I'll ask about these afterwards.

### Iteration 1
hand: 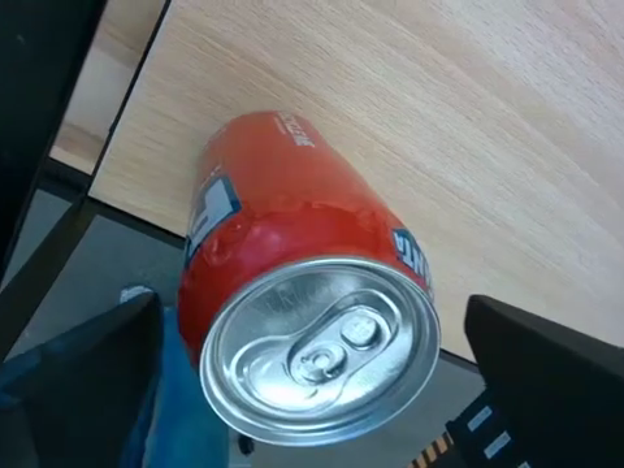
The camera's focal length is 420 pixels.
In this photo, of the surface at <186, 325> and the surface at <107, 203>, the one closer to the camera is the surface at <186, 325>.
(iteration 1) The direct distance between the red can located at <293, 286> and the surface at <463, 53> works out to 15.6 centimeters.

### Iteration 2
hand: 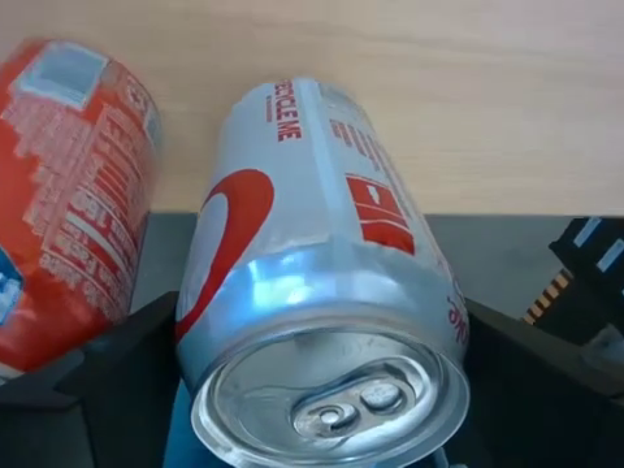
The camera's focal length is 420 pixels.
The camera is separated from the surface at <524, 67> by 17.9 centimeters.

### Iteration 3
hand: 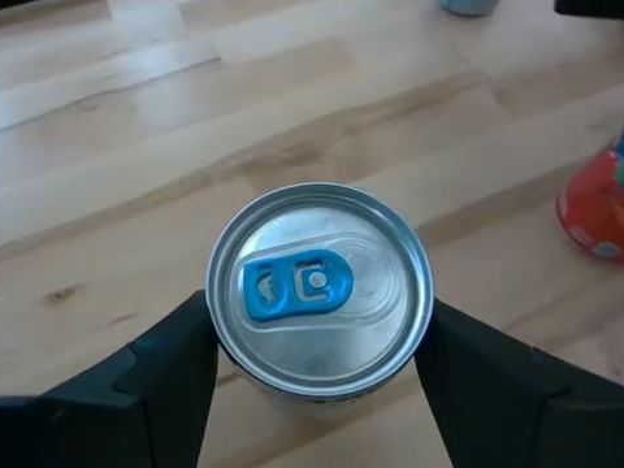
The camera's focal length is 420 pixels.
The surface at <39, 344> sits 22.4 centimeters from the camera.

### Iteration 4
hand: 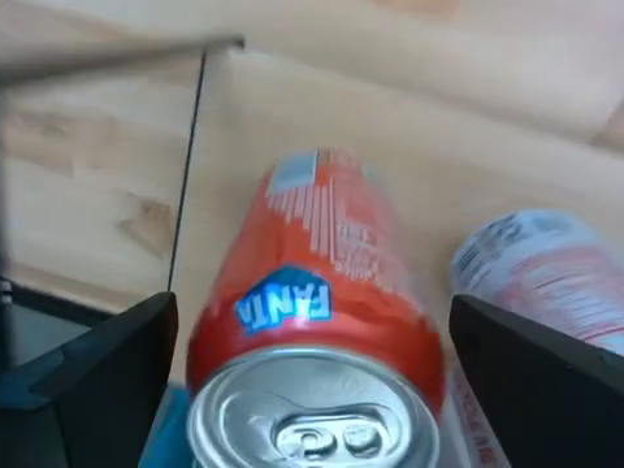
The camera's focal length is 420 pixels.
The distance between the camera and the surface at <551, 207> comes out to 20.2 centimeters.
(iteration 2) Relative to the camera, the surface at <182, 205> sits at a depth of 19.6 centimeters.
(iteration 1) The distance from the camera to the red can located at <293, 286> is 8.8 centimeters.
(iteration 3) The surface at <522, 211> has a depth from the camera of 28.8 centimeters.
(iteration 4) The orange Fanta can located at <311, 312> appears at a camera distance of 8.3 centimeters.
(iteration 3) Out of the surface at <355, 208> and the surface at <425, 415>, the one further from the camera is the surface at <425, 415>.
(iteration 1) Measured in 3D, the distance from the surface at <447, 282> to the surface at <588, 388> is 17.9 centimeters.
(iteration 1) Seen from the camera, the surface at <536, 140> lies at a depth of 22.0 centimeters.
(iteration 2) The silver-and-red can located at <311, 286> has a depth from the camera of 7.8 centimeters.
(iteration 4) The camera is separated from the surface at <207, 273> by 22.5 centimeters.
